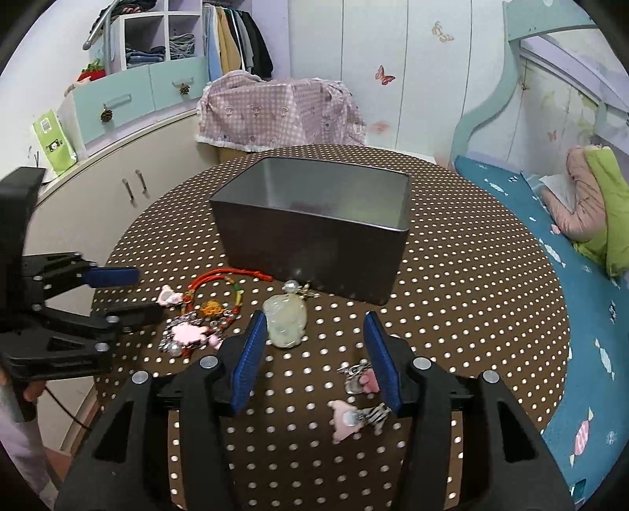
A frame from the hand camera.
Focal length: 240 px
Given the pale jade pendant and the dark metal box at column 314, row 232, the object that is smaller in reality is the pale jade pendant.
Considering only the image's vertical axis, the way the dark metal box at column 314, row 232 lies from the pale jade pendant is up.
